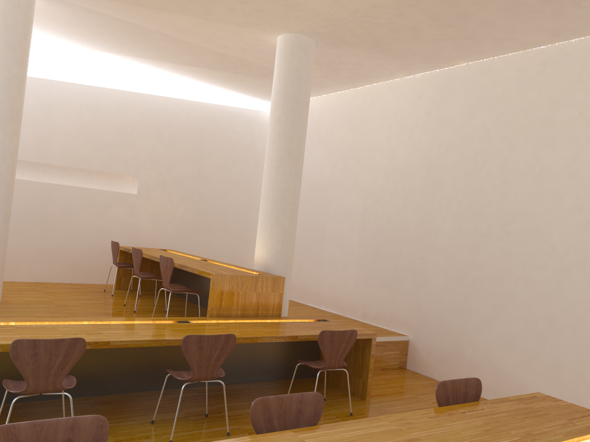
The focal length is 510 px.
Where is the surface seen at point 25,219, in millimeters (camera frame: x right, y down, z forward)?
(-3662, -20, 6946)

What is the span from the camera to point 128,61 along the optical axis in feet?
23.8

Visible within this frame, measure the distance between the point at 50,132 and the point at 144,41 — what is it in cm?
195

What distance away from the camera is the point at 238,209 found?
28.6ft

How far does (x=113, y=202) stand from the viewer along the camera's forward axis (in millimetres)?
7572

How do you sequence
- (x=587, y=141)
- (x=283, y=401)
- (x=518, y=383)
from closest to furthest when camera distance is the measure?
(x=283, y=401)
(x=587, y=141)
(x=518, y=383)

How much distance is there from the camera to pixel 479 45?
508cm

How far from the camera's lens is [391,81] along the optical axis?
6576 millimetres

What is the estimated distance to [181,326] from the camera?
3962 mm

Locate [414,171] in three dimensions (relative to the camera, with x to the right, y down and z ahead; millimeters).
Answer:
(1424, -587, 6085)

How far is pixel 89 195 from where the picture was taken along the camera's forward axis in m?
7.38

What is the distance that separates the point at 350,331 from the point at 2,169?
150 inches

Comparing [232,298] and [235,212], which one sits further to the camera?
[235,212]

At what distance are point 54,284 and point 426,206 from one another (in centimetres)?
504

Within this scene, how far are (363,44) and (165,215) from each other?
13.6 feet

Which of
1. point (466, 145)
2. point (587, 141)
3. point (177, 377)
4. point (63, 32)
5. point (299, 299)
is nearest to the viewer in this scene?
point (177, 377)

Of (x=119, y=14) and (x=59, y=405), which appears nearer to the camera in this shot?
(x=59, y=405)

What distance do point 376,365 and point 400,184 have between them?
217 centimetres

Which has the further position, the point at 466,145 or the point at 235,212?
the point at 235,212

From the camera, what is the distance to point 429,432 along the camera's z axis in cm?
225

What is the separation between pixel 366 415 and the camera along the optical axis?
13.7 feet

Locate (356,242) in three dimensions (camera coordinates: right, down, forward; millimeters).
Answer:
(821, 289, 6836)

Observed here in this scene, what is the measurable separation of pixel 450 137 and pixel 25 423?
504 cm
